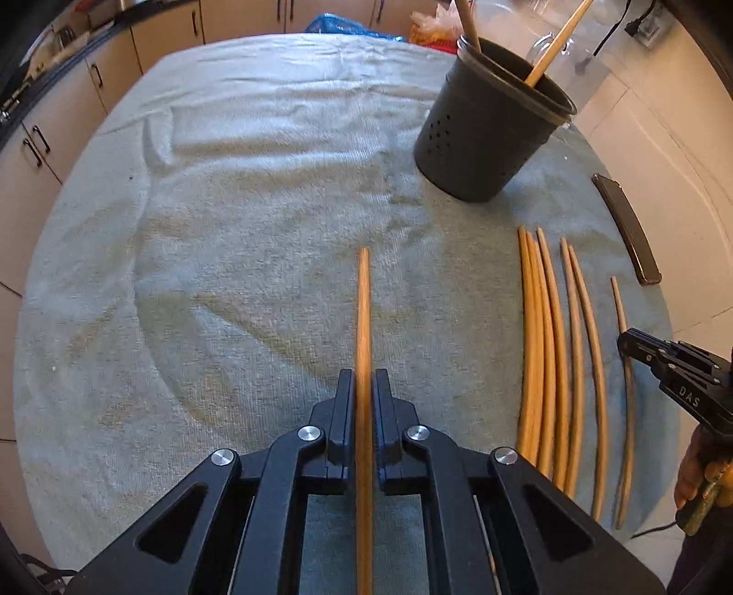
(1) Which one is closer to the lens, the spot at pixel <427, 148> or the dark holder, in this image?
Solution: The dark holder.
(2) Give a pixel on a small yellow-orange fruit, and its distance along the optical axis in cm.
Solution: I don't see a small yellow-orange fruit.
(3) Does this frame include the wooden chopstick?
Solution: Yes.
